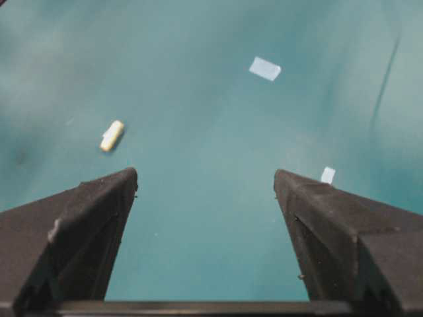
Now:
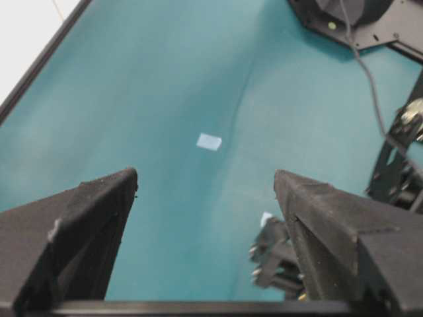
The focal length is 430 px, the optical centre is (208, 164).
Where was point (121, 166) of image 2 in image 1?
[152, 83]
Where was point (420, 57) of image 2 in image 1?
out of view
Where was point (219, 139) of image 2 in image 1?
[278, 67]
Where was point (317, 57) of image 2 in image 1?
out of view
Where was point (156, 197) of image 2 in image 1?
[193, 129]
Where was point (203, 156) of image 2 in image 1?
[257, 86]
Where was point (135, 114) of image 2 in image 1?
[175, 21]
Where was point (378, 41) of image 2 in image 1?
out of view
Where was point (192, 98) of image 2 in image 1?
[248, 11]
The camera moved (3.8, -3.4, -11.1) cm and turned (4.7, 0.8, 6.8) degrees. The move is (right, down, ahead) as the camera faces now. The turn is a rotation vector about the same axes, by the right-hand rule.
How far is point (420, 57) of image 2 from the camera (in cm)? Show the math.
Match in image 1: out of view, so can't triangulate
Depth ≈ 64.3 cm
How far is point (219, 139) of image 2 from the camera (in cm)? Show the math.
Match in image 1: (278, 67)
Lens distortion: small
Without the rotation = (278, 67) rotated by (-4.7, -0.8, -6.8) degrees = (261, 96)
Shift in y = 96 - 139 = -43 px
Pixels from centre = 96 - 164 = -68 px
Depth = (focal length × move down - pixels from centre × move ahead) / shift = (430 × (-3.4) - (-68) × (-11.1)) / (-43) = (-1462 - 754.8) / (-43) = -2216.8 / (-43) = 51.6 cm
